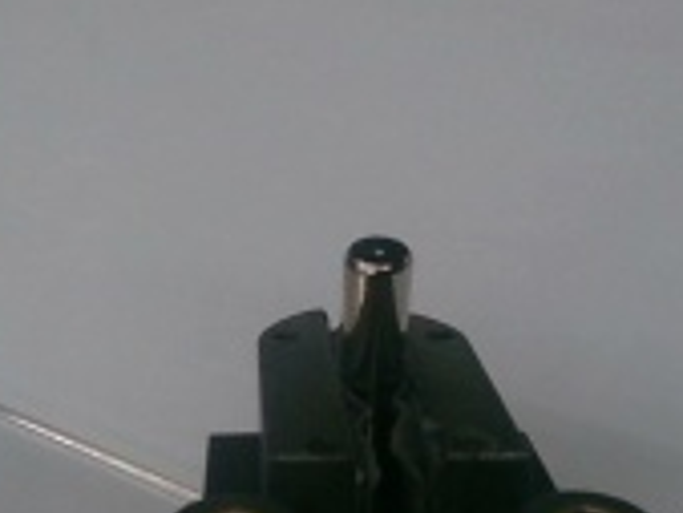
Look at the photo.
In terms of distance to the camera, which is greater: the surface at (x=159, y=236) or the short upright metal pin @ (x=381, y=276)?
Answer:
surface at (x=159, y=236)
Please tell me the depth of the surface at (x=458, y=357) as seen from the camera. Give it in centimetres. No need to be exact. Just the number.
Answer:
9
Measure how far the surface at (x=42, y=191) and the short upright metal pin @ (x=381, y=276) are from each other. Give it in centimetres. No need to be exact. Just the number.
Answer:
13
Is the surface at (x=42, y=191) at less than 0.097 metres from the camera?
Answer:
Nope
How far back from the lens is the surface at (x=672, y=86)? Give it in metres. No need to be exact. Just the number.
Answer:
0.19
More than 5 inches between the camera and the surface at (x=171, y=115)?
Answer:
Yep
